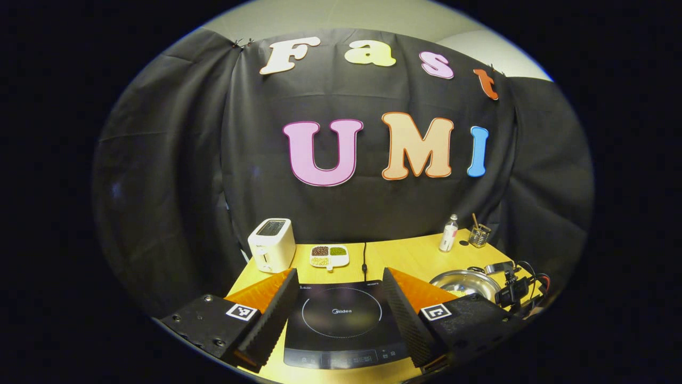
Prompt: how far is the point at (357, 129) from the point at (421, 133) in real life
No need to be exact.
Response: 0.26 meters

Prompt: Measured from the camera, is the point at (436, 215) farther than the point at (277, 264)? Return a boolean.
Response: True

Prompt: Which one is less deep in the scene, the point at (348, 297) or the point at (421, 133)?
Response: The point at (348, 297)

Prompt: Using depth, how far is the point at (277, 264) from the point at (279, 227)? No need to be exact.
Response: 0.16 meters

Prompt: Verify: the point at (279, 227) has smaller depth from the camera than the point at (289, 272). Return a boolean.
Response: False

Prompt: What's the distance to the point at (357, 129) from the camera position? No need to be exact.
Response: 0.59 meters

Prompt: Taking depth into account, what's the distance between the point at (289, 272) and the point at (436, 215)? No need to be exact.
Response: 0.78 meters

